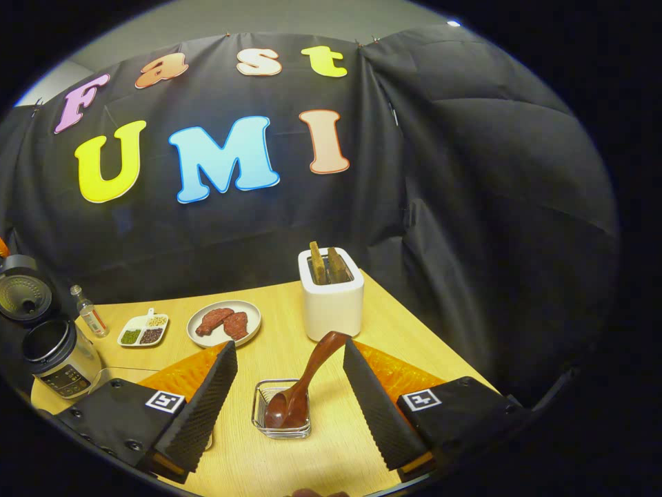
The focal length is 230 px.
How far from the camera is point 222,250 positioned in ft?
2.246

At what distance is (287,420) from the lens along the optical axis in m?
0.182

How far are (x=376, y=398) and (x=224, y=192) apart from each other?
729mm

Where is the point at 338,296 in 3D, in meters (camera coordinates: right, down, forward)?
(0.017, 0.100, 0.400)

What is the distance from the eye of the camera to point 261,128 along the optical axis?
629 millimetres

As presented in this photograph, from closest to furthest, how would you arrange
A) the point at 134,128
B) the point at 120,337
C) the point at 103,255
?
the point at 120,337, the point at 134,128, the point at 103,255

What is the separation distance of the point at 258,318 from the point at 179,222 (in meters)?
0.448

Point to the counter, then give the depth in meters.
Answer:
(398,324), 0.479 meters

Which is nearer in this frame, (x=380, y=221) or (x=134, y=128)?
(x=134, y=128)

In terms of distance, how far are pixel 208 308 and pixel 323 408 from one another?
0.435 m

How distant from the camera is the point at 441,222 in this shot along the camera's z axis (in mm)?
775

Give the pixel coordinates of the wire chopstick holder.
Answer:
(283,417)

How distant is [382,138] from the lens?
80.4cm

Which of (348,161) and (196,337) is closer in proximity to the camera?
(196,337)

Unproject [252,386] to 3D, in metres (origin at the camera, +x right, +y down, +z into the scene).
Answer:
(-0.130, 0.291, 0.312)

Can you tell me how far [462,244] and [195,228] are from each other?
3.067 ft

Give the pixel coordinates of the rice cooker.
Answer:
(57,355)

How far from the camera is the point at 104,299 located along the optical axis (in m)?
0.504

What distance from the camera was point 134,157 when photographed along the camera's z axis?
440mm

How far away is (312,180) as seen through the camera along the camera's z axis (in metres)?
0.759
